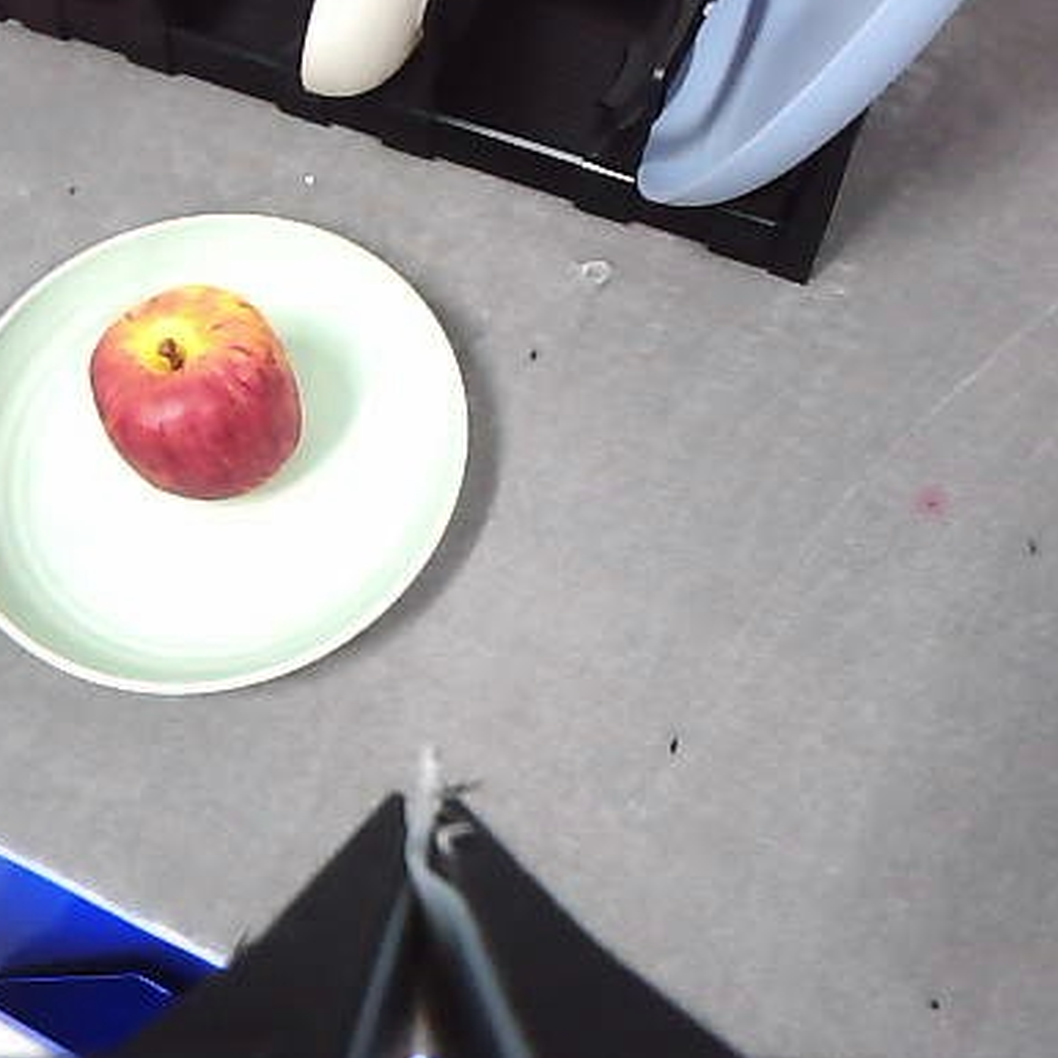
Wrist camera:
Is a small rightward camera yaw a good way to centre the apple?
no
If each had a box made to fit it snugly and you swapped their boxes, which would rattle around loosely, the apple or the plate near (x=144, y=589)?
the apple
A tally swapped the sizes of the two items. Which item, the plate near (x=144, y=589) or the apple, did it record as the small one?
the plate
